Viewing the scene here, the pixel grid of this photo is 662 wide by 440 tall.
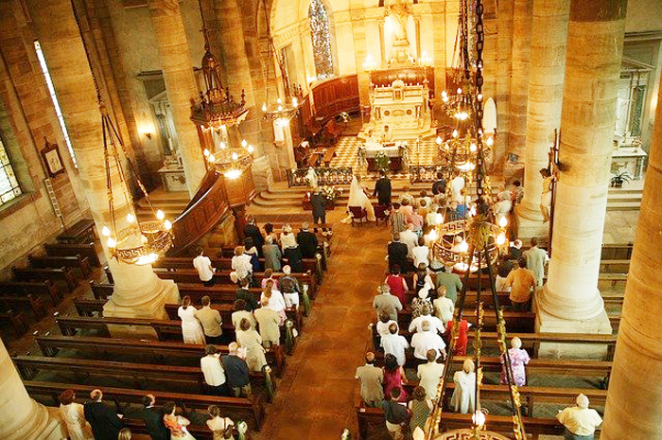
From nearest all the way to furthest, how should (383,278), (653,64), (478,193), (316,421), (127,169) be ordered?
(478,193), (316,421), (383,278), (653,64), (127,169)

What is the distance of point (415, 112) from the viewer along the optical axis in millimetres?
26375

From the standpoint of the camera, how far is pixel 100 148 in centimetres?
1188

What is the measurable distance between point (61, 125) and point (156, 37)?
673cm

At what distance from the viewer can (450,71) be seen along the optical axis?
27578 mm

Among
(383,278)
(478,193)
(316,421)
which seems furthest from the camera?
(383,278)

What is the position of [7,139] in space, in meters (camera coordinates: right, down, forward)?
(-10.02, -2.49, 18.16)

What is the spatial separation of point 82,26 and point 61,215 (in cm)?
679

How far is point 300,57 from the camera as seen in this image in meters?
27.5

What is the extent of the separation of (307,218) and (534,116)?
8.21 metres

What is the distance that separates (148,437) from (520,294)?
761cm

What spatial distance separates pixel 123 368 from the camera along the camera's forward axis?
11.4m

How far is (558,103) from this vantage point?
44.3 ft

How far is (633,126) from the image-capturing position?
18906mm

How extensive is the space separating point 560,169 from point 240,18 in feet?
44.3

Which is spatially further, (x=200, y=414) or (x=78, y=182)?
(x=78, y=182)

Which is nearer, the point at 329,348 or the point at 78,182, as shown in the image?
the point at 329,348

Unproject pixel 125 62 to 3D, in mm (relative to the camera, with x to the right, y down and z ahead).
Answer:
(-7776, -5935, 22188)

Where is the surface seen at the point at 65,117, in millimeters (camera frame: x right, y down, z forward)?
(-5219, -2010, 11547)

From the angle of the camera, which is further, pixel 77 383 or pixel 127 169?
pixel 127 169

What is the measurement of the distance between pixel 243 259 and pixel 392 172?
1013 cm

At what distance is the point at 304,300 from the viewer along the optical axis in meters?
13.5

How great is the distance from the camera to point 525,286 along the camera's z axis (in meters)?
11.8
